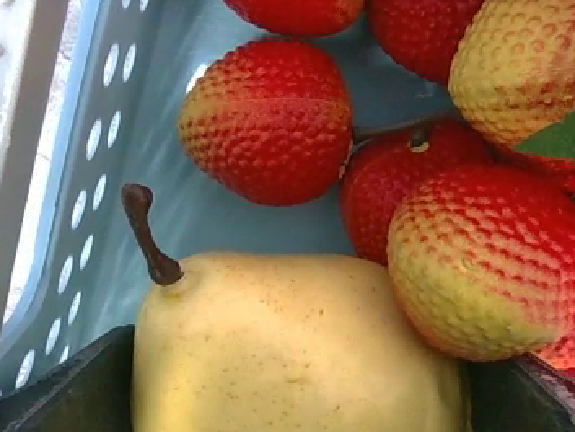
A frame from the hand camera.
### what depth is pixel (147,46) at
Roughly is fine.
15 cm

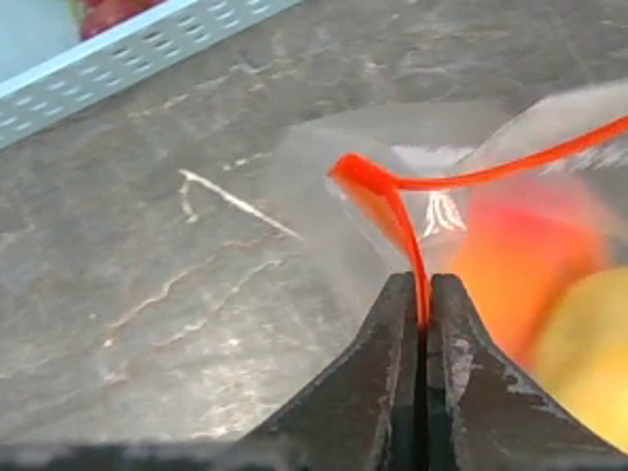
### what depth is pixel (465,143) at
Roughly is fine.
39 cm

